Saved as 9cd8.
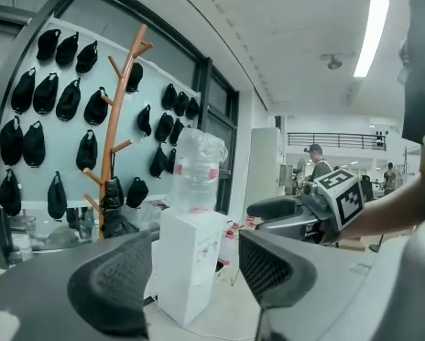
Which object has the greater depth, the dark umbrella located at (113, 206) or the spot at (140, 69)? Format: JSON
{"result": "spot at (140, 69)"}
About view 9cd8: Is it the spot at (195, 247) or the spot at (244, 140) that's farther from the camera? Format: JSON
{"result": "spot at (244, 140)"}
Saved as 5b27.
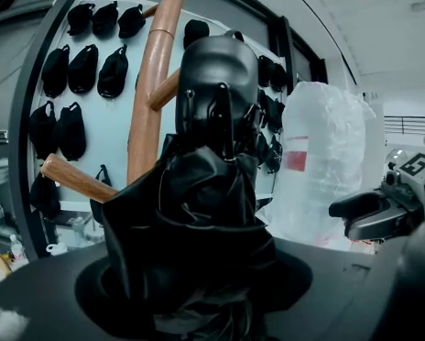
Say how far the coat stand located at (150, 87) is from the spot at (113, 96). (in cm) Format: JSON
{"result_cm": 62.3}
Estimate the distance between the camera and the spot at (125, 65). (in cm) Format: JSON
{"result_cm": 46.6}
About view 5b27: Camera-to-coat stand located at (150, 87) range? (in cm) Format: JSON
{"result_cm": 11.5}
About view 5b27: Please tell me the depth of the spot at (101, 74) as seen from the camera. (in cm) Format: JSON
{"result_cm": 42.2}
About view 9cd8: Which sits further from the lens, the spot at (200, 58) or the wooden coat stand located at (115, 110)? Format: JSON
{"result": "spot at (200, 58)"}
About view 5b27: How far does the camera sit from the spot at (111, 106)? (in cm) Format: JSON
{"result_cm": 52.0}
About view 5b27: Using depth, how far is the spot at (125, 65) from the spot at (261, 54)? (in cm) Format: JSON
{"result_cm": 100.5}
